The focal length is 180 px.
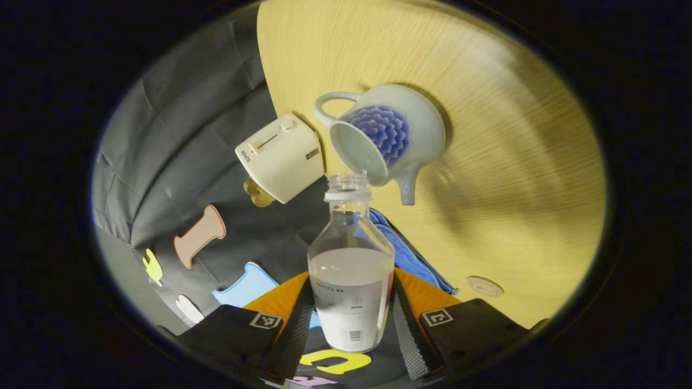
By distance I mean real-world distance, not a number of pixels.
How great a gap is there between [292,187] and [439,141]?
0.36 meters

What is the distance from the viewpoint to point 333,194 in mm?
113

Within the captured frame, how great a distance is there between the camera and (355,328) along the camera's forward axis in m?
0.10

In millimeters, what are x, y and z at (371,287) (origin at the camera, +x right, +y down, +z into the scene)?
(16, 68, 100)

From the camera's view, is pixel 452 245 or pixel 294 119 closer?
pixel 452 245

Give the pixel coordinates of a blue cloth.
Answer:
(408, 251)

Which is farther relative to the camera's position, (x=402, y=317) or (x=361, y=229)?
(x=361, y=229)

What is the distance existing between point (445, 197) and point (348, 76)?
0.21 metres

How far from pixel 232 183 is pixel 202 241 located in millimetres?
280

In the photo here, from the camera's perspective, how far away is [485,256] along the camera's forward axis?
194 mm

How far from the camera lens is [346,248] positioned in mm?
107

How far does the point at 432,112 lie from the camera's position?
110 mm

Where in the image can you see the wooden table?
(513, 162)

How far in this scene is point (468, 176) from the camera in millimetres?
147

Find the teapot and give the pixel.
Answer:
[386, 135]

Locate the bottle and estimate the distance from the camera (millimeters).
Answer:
(351, 270), 100 millimeters

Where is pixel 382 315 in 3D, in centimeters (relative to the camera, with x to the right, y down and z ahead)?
(2.8, 10.7, 10.6)

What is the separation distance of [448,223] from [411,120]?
194mm

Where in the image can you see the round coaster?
(485, 286)

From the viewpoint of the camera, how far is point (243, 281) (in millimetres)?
437

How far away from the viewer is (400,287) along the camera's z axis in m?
0.11

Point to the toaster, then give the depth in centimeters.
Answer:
(281, 156), 30.6 centimeters

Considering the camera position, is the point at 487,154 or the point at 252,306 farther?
the point at 487,154
